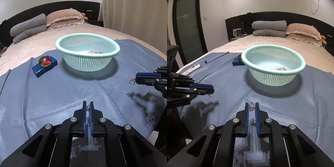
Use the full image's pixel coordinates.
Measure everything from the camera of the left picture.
**Question:** From where this photo was taken, how far away is the blue box at <44, 66>? Measure in inches. Roughly is fine.
**Answer:** 10

**Question:** Can you tell how far the surface at <137, 39> is from the camera? Measure in inches. Roughly is fine.
**Answer:** 23

**Question:** How far off is the surface at <85, 113> from whoever took this picture? Measure in inches. Roughly is fine.
**Answer:** 4

**Question:** Is the surface at <40, 45> nearer the camera than the surface at <91, 72> is? Yes or no?
**Answer:** No.

**Question:** Going by depth from the camera, is the surface at <96, 77> the nearer one relative to the surface at <141, 75>? Yes or no?
**Answer:** No.

**Question:** How far into the scene is the surface at <91, 36>, counting from the camera? Measure in inches. Roughly is fine.
**Answer:** 12

